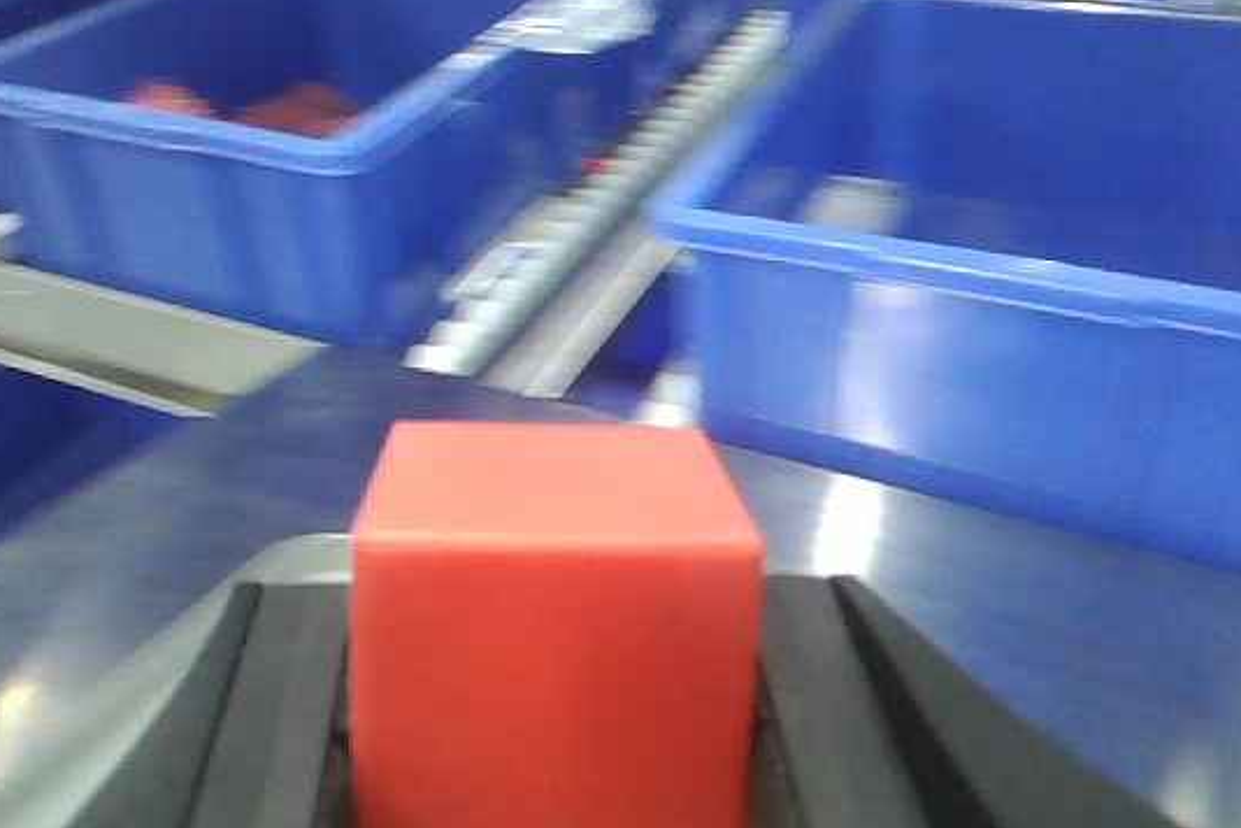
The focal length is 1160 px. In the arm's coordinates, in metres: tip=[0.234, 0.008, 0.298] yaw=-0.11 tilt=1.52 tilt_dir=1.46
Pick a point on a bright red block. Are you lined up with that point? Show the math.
Bright red block: pixel (551, 661)
Spot straight below the gripper: (538, 635)
Error right in the image ≈ 0.001 m
Error up in the image ≈ -0.020 m
Image right, in the arm's axes = (cos(yaw), sin(yaw)) = (cos(-0.11), sin(-0.11)) = (0.994, -0.110)
Image up, in the arm's axes = (-sin(yaw), cos(yaw)) = (0.110, 0.994)
Move = error right × image right + error up × image up = 0.001 × (0.994, -0.110) + (-0.020) × (0.110, 0.994) = (-0.001, -0.020) m
Goal = tip + move = (0.234, 0.008) + (-0.001, -0.020) = (0.233, -0.012) m
Length of the move = √((-0.001)² + (-0.020)²) = 0.02002 m
Lined up (within 0.02 m)? 0.02002 ≥ 0.02, so no
